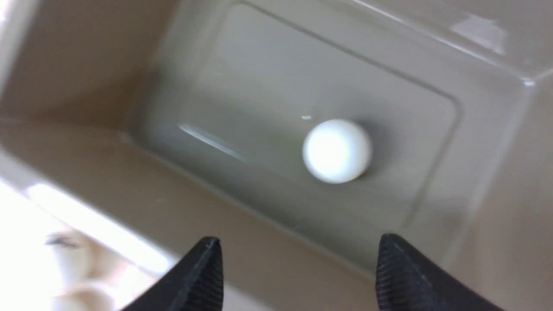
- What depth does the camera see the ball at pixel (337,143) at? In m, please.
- 0.230m
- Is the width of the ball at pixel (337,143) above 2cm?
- Yep
